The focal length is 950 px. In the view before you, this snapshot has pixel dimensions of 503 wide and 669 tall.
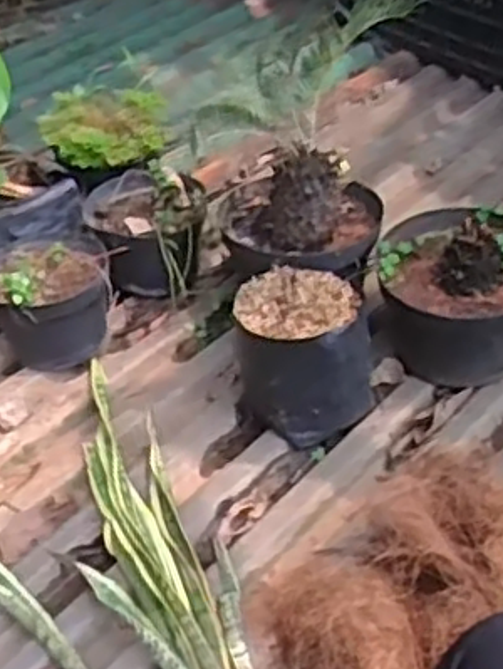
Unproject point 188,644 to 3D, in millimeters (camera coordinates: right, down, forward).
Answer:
(-59, 294, 912)

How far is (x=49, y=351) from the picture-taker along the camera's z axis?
4.027 ft

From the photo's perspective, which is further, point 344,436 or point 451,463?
point 344,436

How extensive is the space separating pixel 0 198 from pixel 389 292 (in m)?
0.59

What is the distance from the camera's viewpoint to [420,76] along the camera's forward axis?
6.345 ft

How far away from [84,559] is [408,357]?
18.66 inches

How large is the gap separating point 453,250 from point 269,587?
0.45 meters

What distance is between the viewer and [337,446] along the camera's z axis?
1142 millimetres

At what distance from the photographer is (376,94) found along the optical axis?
1873mm

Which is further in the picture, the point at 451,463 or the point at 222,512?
the point at 222,512

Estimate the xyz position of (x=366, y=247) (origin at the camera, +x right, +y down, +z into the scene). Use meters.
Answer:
(0.144, -0.109, 1.193)

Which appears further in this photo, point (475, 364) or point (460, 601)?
point (475, 364)

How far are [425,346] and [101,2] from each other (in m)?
1.32

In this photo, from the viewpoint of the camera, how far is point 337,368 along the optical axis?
1083 millimetres

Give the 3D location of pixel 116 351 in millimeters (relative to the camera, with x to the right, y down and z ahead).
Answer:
(-184, 23, 1308)

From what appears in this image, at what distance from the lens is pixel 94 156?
1368 millimetres

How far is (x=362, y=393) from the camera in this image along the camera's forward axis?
3.773ft

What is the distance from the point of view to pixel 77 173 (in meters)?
1.37

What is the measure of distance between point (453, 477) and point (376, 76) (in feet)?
3.70

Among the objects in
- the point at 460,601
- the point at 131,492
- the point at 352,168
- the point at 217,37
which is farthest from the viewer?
the point at 217,37

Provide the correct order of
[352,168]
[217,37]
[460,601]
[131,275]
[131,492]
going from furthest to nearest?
[217,37] → [352,168] → [131,275] → [131,492] → [460,601]

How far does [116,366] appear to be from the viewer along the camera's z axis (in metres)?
1.27

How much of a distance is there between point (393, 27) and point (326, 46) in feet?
2.67
